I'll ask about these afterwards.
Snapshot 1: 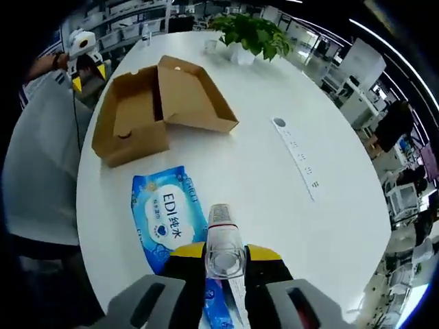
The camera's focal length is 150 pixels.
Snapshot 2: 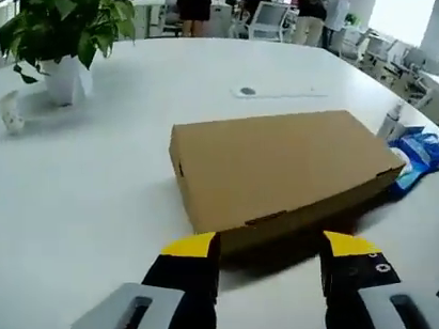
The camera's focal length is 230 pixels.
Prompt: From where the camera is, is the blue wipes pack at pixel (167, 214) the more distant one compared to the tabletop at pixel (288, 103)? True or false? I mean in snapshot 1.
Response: false

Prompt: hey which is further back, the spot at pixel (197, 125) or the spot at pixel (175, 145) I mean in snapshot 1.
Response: the spot at pixel (175, 145)

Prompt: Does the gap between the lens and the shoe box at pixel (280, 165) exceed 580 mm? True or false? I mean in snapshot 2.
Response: false

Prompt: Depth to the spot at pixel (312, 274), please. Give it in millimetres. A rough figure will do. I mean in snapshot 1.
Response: about 235 mm

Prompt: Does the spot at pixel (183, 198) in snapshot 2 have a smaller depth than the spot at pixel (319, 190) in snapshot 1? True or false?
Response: true

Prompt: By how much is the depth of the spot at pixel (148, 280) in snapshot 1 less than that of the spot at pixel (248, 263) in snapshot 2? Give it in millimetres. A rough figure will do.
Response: 200 mm

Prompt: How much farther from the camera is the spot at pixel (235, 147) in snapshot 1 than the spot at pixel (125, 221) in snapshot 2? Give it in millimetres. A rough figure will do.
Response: 53 mm

